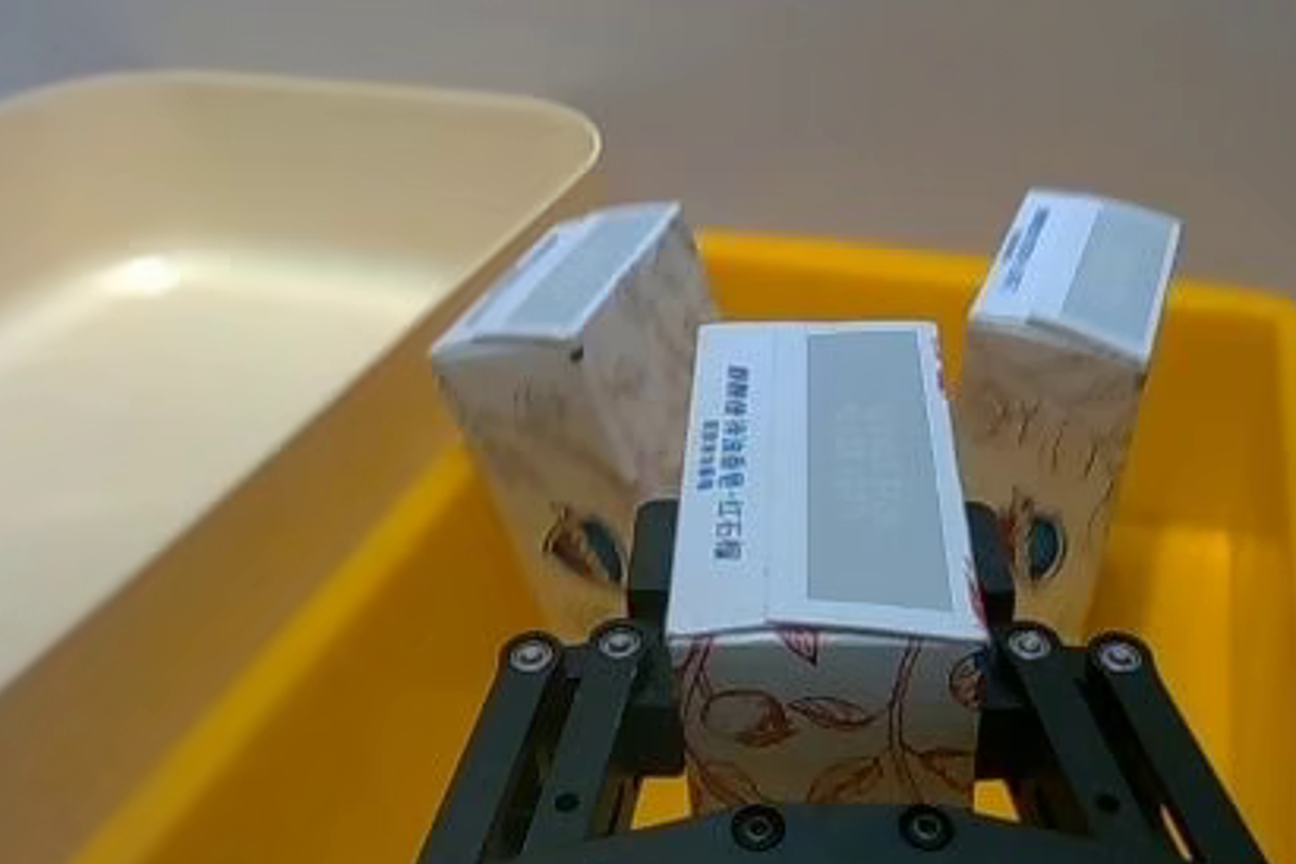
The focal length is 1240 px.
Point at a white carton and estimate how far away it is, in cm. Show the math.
Pixel: (821, 622)
Opposite edges: (675, 565), (968, 561)
Apparent span = √((968 − 675)² + (565 − 561)²) = 293 px
Physical span ≈ 3.4 cm
Depth = focal length × physical span ÷ apparent span = 1240 × 3.4 ÷ 293 = 14.4 cm
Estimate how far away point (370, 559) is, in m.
0.233
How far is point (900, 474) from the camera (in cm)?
15.5
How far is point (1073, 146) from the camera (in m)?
0.373
